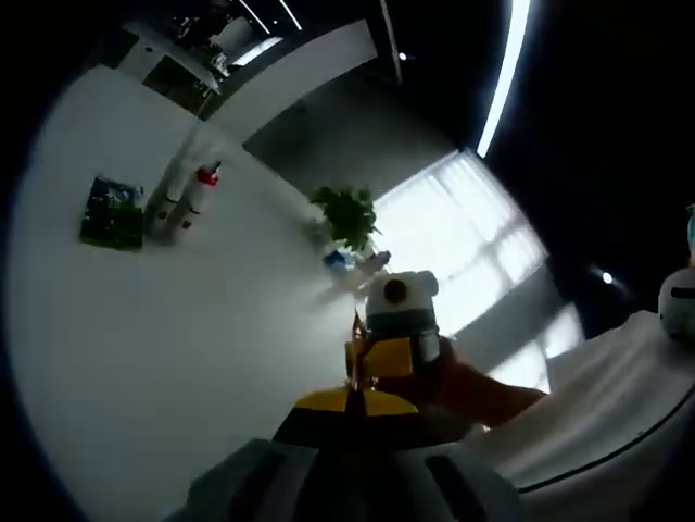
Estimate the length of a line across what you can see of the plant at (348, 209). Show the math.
Physical span ≈ 30.7 cm
Endpoints: (337, 191), (367, 242)
Span in the image = √((367 − 337)² + (242 − 191)²) = 59 px
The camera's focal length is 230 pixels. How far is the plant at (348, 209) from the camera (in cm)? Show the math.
Depth = focal length × physical span / span in the image = 230 × 30.7 / 59 = 119.7 cm
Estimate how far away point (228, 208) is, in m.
0.537
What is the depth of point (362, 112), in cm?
251.1
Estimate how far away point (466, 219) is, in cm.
230.2
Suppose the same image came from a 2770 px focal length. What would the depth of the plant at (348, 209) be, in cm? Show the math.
Depth = focal length × physical span / span in the image = 2770 × 30.7 / 59 = 1441.3 cm
